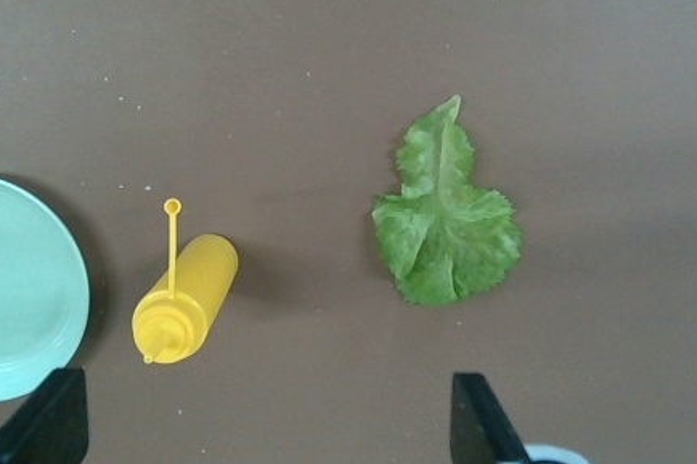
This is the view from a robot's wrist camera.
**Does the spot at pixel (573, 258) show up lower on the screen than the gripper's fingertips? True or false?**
False.

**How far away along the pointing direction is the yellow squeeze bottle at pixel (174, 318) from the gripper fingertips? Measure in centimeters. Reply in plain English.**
Ignoring sideways offset, the yellow squeeze bottle at pixel (174, 318) is ahead of the fingertips along the approach axis by 20.6 cm.

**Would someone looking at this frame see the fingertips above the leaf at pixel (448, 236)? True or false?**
False.

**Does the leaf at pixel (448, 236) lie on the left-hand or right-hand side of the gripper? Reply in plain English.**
To line up with the leaf at pixel (448, 236), the gripper must shift right.

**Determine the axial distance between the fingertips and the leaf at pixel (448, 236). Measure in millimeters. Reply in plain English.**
The forward offset of the leaf at pixel (448, 236) from the gripper's fingertips along the tool axis is 342 mm.

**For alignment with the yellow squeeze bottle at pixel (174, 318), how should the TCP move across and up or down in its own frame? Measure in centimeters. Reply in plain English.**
To line the gripper up with the yellow squeeze bottle at pixel (174, 318) in its own frame, it should move 7.3 cm to the left and 6.0 cm down.

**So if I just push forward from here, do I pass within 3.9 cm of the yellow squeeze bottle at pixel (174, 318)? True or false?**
False

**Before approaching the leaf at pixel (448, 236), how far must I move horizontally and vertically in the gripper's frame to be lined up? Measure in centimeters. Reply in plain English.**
The alignment correction needed for the leaf at pixel (448, 236) in gripper coordinates is 12.3 cm to the right and 4.3 cm down.

